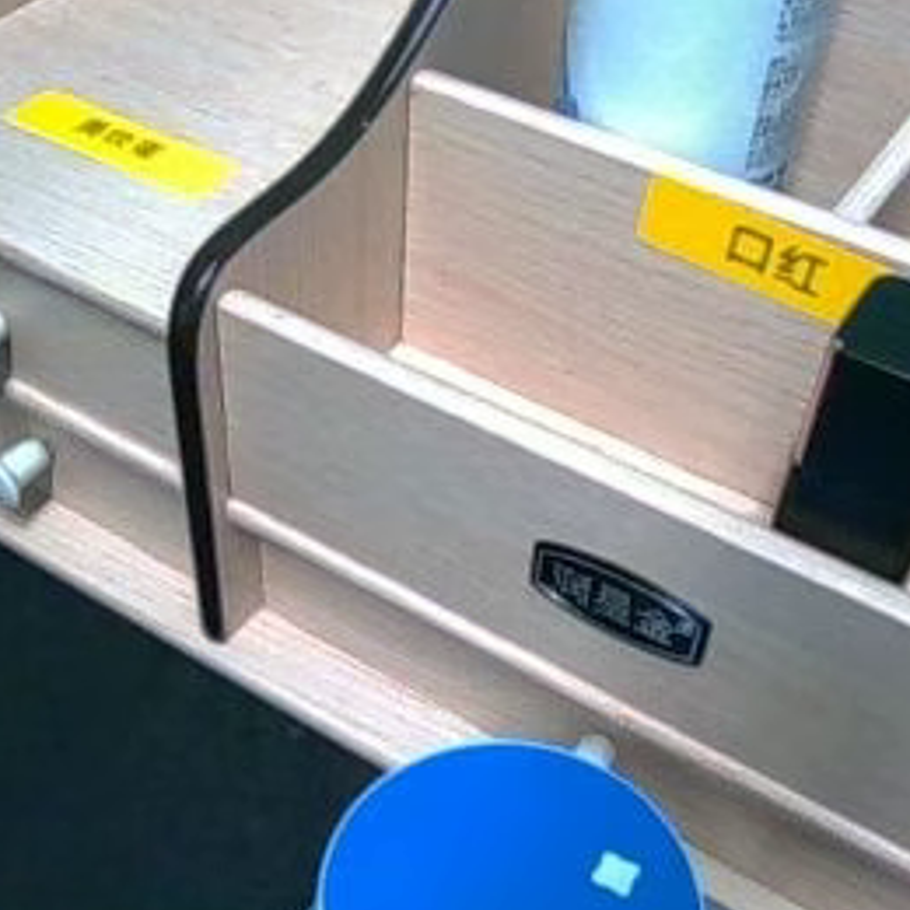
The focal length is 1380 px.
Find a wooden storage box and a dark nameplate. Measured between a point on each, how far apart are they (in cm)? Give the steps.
Wooden storage box: at (491, 281), depth ~ 26.3 cm
Dark nameplate: at (607, 596), depth ~ 21.1 cm
Offset across the image ~ 6.0 cm
Depth offset = 26.3 - 21.1 = 5.2 cm
Total distance = sqrt(offset across the image**2 + depth offset**2) = sqrt(6.0**2 + 5.2**2) = 7.9 cm
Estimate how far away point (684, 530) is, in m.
0.19
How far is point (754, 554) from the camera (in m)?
0.19
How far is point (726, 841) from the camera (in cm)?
24.2
